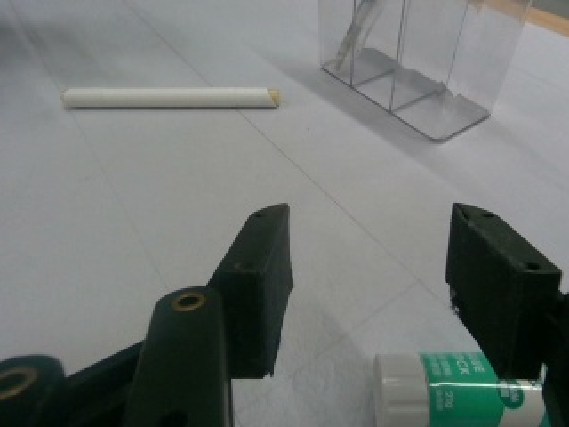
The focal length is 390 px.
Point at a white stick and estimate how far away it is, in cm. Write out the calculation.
Location: (82, 96)
Endpoints: (61, 97), (278, 97)
Apparent span = 278 - 61 = 217 px
Physical span ≈ 14.6 cm
Distance = focal length · physical span / apparent span = 390 · 14.6 / 217 = 26.2 cm
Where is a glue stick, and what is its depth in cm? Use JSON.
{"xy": [440, 388], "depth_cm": 11.9}
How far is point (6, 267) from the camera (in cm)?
17.7
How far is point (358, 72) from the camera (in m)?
0.27
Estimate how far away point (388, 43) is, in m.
0.23
